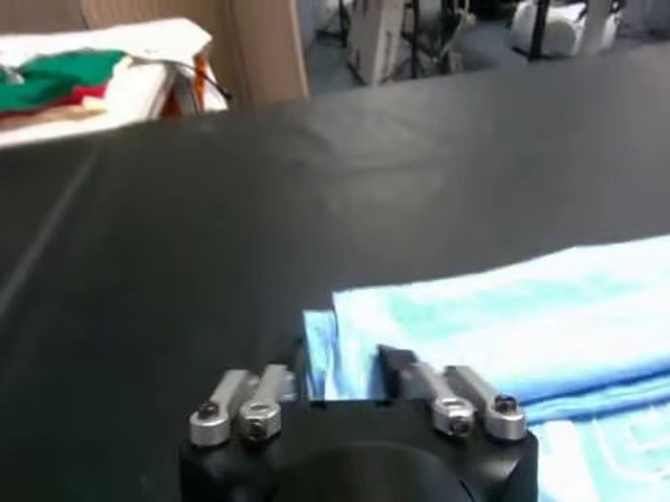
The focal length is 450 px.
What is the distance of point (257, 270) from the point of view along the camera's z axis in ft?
1.071

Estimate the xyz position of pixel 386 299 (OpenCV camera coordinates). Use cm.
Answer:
(3.1, 2.9, 26.7)

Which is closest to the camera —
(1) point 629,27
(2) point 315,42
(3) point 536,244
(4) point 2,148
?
(3) point 536,244

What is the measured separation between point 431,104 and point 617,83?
0.204 meters

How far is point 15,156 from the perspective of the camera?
1.682 feet

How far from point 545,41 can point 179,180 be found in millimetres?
2741

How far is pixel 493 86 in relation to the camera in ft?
1.718

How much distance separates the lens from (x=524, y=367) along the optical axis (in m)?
0.247

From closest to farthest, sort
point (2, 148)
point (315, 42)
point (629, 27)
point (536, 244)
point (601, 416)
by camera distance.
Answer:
point (601, 416), point (536, 244), point (2, 148), point (629, 27), point (315, 42)

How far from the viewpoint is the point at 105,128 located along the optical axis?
0.547 metres

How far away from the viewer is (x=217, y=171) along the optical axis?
17.32 inches

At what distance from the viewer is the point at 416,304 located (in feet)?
0.856

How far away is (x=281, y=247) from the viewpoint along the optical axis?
13.54 inches

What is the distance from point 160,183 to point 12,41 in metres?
0.487

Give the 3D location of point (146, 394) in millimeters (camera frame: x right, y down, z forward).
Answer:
(-109, 83, 256)

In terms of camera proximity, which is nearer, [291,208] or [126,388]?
[126,388]

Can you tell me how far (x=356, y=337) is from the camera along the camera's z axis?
0.861 feet

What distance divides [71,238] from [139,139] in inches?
6.93

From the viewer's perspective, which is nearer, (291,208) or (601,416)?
(601,416)

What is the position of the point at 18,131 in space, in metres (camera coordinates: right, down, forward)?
(-0.415, -0.156, 0.573)

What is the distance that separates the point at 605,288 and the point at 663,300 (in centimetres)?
2.9

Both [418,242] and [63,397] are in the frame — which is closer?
[63,397]

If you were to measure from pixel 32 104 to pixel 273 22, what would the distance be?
1.013 metres
